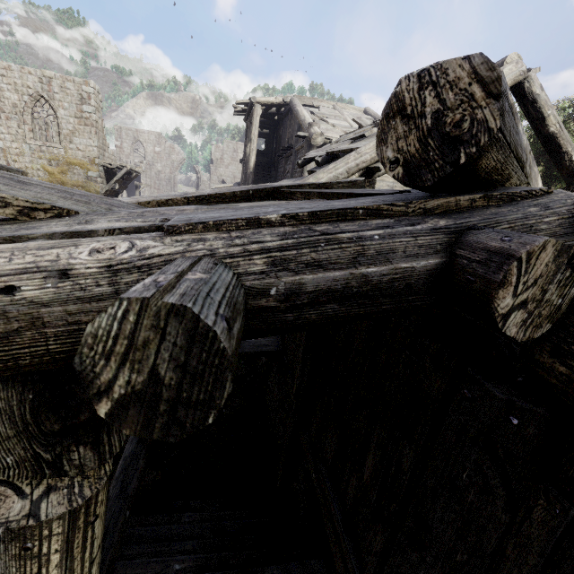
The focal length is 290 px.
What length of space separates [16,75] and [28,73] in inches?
27.2

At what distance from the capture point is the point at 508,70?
5.74m

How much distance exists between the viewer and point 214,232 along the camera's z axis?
1.03 m

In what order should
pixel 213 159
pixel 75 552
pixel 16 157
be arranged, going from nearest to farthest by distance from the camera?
pixel 75 552, pixel 16 157, pixel 213 159

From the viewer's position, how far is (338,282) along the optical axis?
991 mm

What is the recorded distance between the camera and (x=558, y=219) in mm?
1158

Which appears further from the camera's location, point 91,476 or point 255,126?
point 255,126

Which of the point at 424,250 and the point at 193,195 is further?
the point at 193,195

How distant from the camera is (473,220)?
114 centimetres

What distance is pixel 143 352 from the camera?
0.56m

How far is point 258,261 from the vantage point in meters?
0.96

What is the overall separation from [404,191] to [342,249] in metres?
0.97

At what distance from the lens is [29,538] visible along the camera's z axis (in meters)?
1.06

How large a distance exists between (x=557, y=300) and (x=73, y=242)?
62.7 inches

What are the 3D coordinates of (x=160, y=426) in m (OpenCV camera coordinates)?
(-0.26, 0.29, 0.59)

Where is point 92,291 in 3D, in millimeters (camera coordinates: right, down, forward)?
(-585, 15, 865)

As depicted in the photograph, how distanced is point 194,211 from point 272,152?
2209 cm

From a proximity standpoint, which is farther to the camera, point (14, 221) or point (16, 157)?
point (16, 157)

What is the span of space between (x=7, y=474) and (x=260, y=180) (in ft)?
74.6

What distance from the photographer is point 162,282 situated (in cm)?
63

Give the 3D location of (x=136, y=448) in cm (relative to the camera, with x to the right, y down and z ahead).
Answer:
(-175, 188, 334)

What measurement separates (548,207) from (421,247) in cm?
64

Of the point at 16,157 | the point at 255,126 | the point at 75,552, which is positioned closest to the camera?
the point at 75,552
